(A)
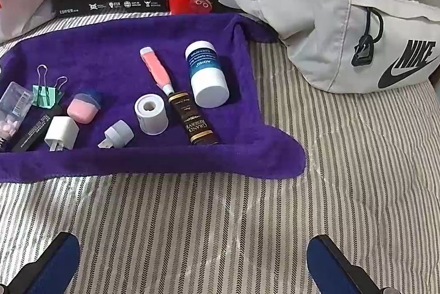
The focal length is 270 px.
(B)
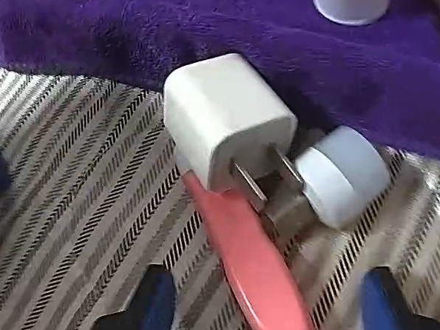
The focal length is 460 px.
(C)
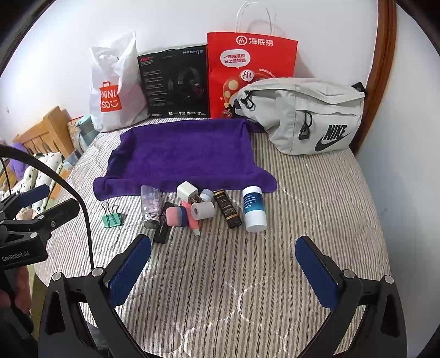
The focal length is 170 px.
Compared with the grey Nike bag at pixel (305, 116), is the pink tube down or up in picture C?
down
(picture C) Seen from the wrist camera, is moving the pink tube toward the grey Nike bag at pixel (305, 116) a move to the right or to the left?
right
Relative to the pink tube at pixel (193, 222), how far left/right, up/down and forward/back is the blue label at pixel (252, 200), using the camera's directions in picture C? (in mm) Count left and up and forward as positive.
-101, +39, +0
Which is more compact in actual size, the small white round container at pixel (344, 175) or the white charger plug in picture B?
small white round container
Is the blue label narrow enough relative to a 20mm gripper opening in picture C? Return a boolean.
False
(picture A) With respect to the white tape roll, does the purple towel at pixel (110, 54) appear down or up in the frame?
up
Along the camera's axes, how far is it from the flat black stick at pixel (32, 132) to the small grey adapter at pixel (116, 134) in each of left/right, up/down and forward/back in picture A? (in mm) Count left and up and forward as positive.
-111, -7, -15
